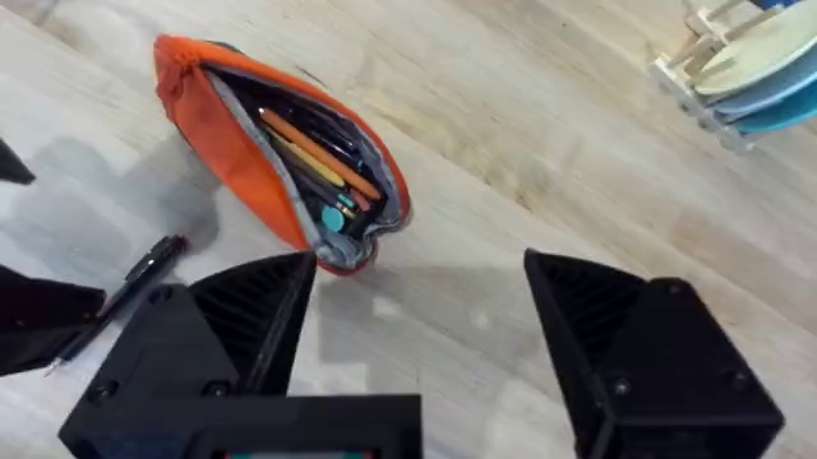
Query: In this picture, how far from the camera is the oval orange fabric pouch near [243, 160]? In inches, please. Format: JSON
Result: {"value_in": 13.3}
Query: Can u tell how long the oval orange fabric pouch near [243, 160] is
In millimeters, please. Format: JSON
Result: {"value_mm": 208}
